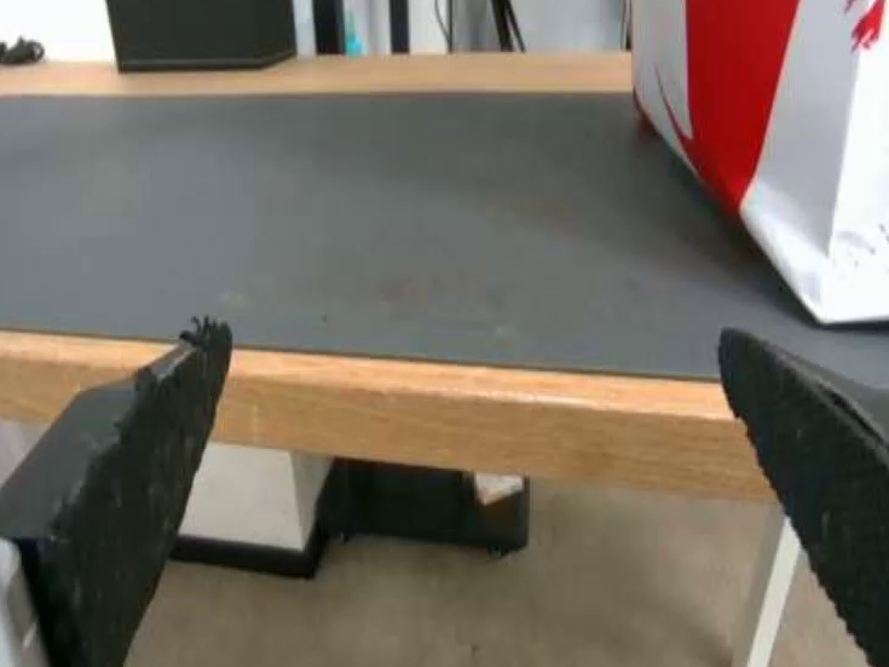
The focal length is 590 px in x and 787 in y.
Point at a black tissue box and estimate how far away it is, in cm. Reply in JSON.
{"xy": [217, 13], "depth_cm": 72.0}
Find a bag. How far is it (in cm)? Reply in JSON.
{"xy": [821, 47], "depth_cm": 18.6}
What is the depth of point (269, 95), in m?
0.59
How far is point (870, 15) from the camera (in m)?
0.18
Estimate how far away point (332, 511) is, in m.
1.25
